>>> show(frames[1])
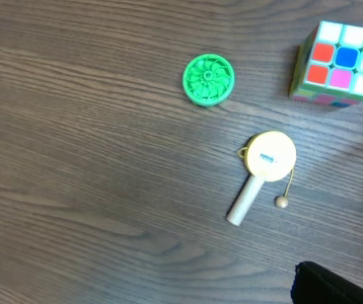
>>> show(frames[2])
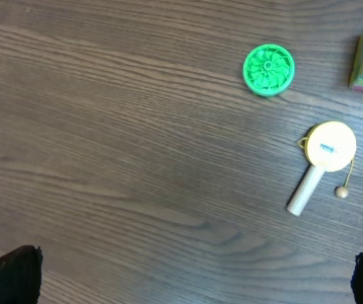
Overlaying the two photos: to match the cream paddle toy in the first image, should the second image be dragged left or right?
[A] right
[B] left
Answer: B
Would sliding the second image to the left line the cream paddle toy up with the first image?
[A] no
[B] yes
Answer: B
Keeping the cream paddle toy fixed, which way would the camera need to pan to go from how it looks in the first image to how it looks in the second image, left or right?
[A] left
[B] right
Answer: A
